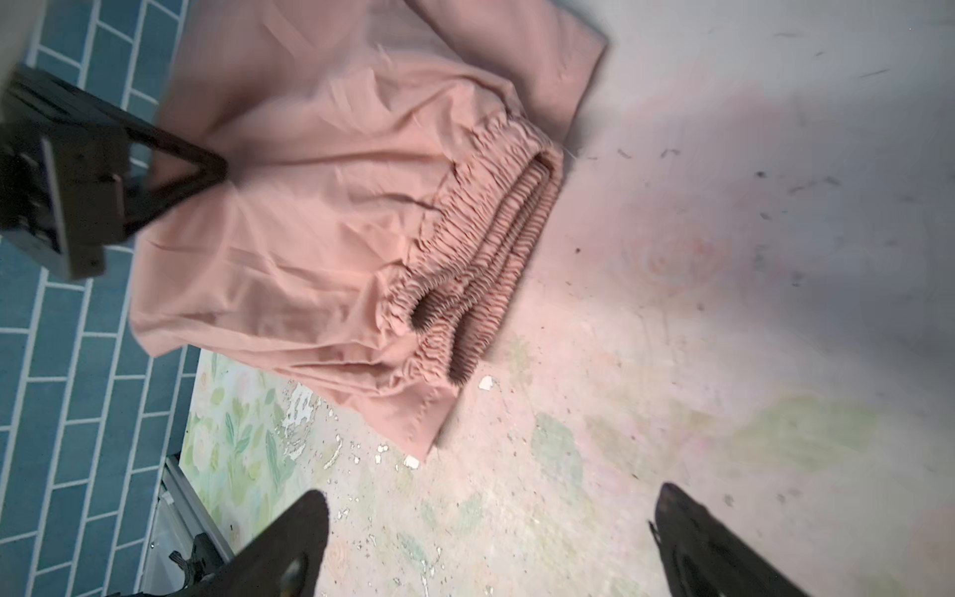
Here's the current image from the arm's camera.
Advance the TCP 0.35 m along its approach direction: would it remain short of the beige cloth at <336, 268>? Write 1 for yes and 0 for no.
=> 0
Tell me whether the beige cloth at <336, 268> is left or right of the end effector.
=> Left
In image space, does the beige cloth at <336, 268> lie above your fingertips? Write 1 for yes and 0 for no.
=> 1
